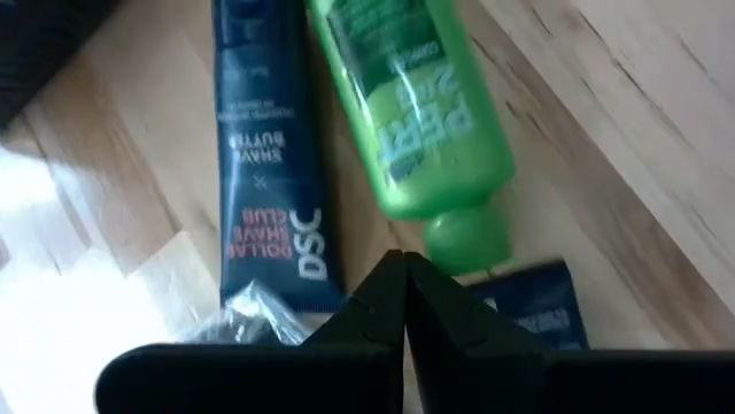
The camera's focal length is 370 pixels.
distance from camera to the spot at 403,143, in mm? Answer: 93 mm
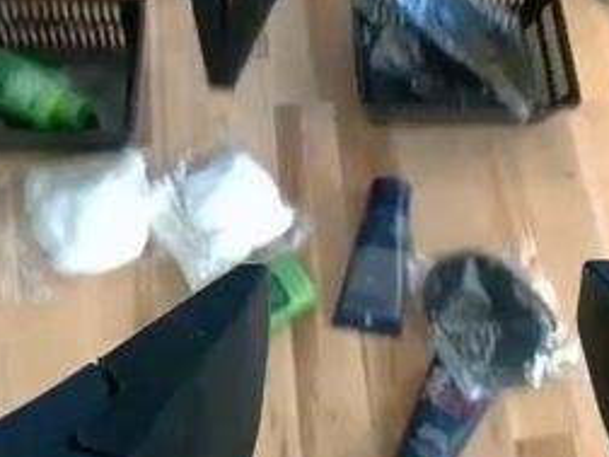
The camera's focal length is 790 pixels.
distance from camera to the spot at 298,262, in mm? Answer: 515 mm
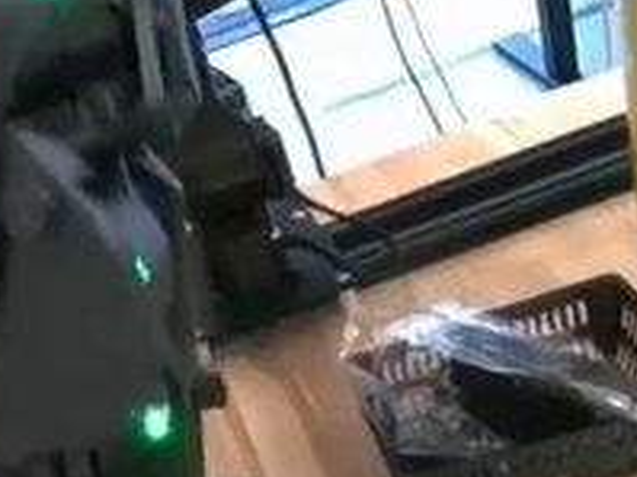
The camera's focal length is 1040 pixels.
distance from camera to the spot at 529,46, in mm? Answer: 3232 mm
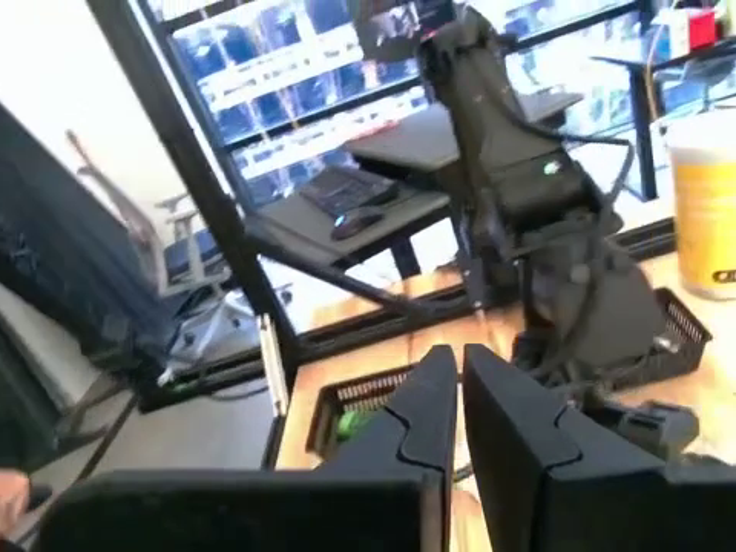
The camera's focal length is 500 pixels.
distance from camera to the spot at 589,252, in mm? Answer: 282 mm
